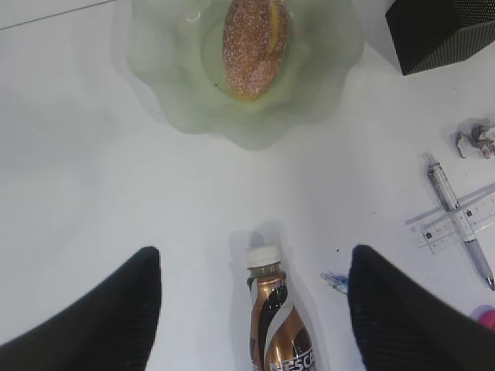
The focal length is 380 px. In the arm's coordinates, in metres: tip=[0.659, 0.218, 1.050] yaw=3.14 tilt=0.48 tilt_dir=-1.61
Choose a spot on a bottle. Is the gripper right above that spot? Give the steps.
Bottle: at (281, 347)
Spot straight below the gripper: (245, 232)
Offset right in the image ≈ 0.031 m
Offset up in the image ≈ -0.095 m
Image right, in the arm's axes = (cos(yaw), sin(yaw)) = (cos(3.14), sin(3.14)) = (-1.000, 0.002)
Image up, in the arm's axes = (-sin(yaw), cos(yaw)) = (-0.002, -1.000)
Move = offset right × image right + offset up × image up = 0.031 × (-1.000, 0.002) + (-0.095) × (-0.002, -1.000) = (-0.031, 0.095) m
Goal = tip + move = (0.659, 0.218) + (-0.031, 0.095) = (0.628, 0.313) m
Length of the move = √((-0.031)² + 0.095²) = 0.100 m
Lined up (within 0.02 m)? 0.100 ≥ 0.02, so no
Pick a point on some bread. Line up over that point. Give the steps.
Bread: at (257, 23)
Spot straight below the gripper: (245, 232)
Offset right in the image ≈ 0.008 m
Offset up in the image ≈ 0.189 m
Image right, in the arm's axes = (cos(yaw), sin(yaw)) = (cos(3.14), sin(3.14)) = (-1.000, 0.002)
Image up, in the arm's axes = (-sin(yaw), cos(yaw)) = (-0.002, -1.000)
Move = offset right × image right + offset up × image up = 0.008 × (-1.000, 0.002) + 0.189 × (-0.002, -1.000) = (-0.008, -0.189) m
Goal = tip + move = (0.659, 0.218) + (-0.008, -0.189) = (0.651, 0.029) m
Length of the move = √((-0.008)² + (-0.189)²) = 0.189 m
Already lined up (within 0.02 m)? 0.189 ≥ 0.02, so no
